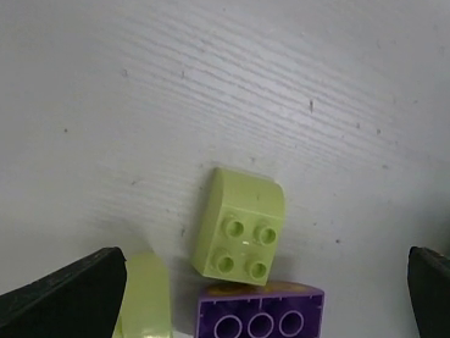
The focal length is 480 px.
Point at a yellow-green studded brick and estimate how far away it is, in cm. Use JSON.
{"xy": [243, 226], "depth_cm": 20.6}
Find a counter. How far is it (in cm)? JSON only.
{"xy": [255, 28], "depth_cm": 21.8}
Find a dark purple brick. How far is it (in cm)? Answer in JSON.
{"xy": [256, 327], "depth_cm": 22.5}
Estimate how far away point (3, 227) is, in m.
0.187
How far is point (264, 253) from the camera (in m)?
0.217
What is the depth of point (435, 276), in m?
0.125
